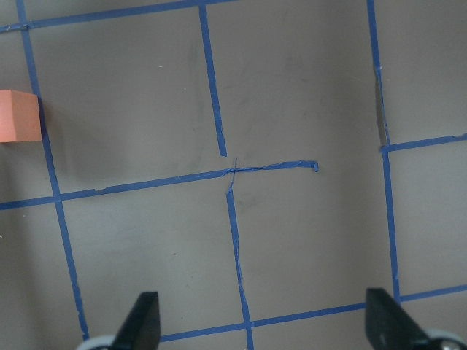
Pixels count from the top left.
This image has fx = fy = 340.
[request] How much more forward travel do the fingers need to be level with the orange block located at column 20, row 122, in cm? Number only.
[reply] 27.2
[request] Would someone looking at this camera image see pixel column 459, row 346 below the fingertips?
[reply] yes
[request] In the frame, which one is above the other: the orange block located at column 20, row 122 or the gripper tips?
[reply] the orange block located at column 20, row 122
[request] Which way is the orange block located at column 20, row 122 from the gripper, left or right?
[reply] left
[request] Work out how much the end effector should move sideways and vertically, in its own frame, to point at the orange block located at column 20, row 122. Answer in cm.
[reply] left by 28.4; up by 9.8
